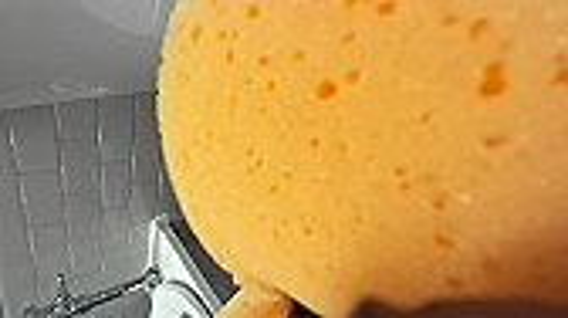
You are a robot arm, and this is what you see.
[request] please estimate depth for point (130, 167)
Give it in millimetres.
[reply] 801 mm.
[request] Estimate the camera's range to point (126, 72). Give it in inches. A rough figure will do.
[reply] 22 in.
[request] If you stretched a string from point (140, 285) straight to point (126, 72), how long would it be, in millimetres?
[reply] 673 mm.
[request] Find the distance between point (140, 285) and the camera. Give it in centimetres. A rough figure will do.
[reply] 91 cm.
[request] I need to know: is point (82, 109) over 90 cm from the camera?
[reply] No.
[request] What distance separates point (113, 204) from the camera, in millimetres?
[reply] 830 mm.
